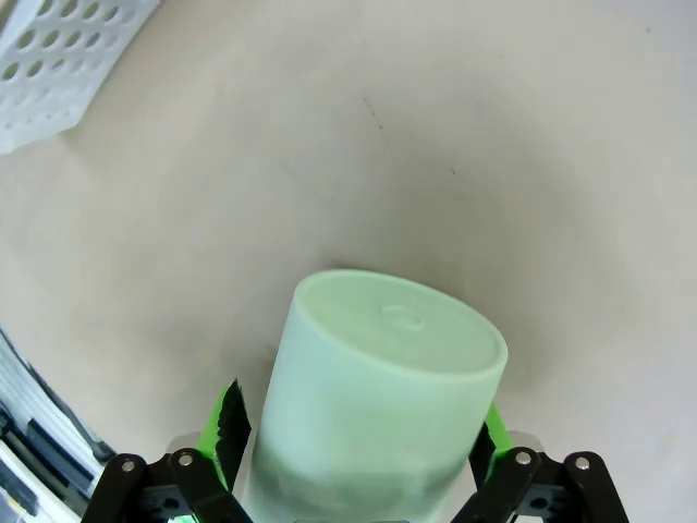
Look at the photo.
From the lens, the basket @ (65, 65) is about 0.101 metres away.
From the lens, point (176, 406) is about 0.191 metres away.
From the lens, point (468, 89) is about 0.118 metres away.
